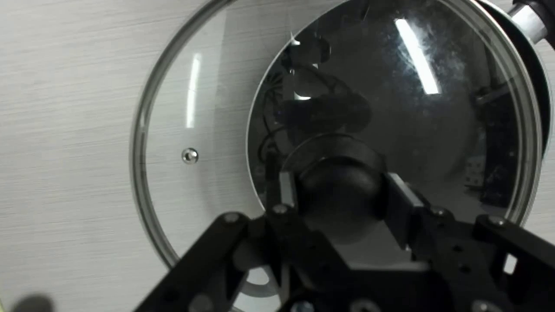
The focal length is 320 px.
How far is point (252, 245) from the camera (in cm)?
11.4
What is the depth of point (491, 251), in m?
0.114
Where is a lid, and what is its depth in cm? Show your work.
Location: (396, 73)
Opposite edges: (132, 140), (533, 90)
Size in pixels = √((533 - 132)² + (140 - 90)²) = 404 px
True size ≈ 24.2 cm
Distance = focal length × true size / size in pixels = 320 × 24.2 / 404 = 19.2 cm
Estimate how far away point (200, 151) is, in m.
0.375
